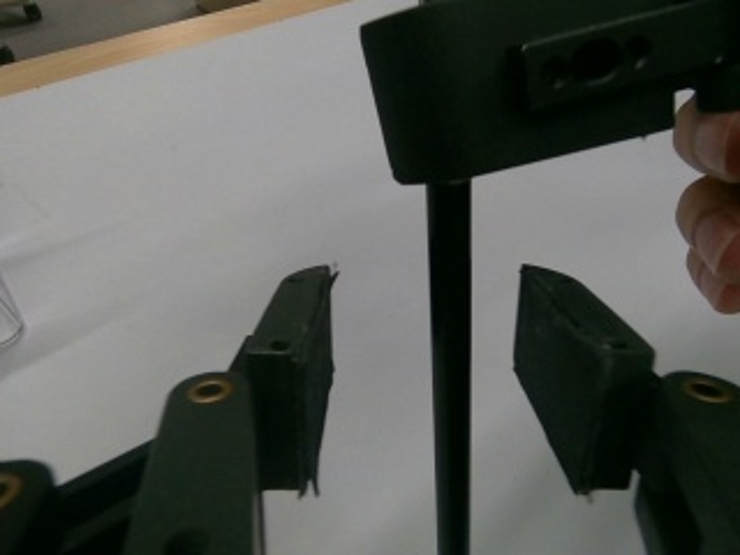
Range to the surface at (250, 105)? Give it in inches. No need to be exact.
14 in
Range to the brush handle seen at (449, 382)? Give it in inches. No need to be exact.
3 in
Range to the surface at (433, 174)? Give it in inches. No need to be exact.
3 in
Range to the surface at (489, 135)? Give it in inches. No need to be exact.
3 in
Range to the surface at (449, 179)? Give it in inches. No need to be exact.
3 in
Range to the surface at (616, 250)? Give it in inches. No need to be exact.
11 in
